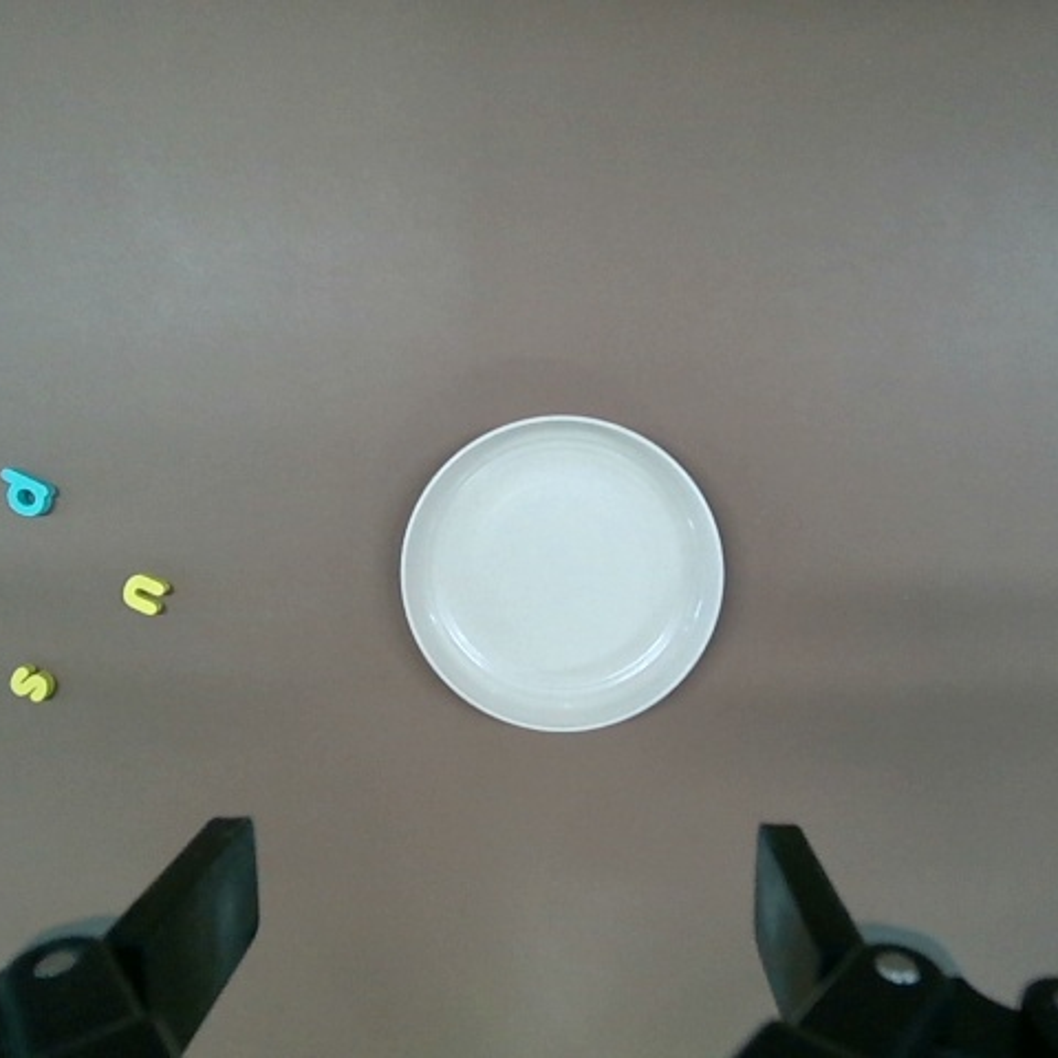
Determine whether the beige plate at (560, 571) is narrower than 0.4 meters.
Yes
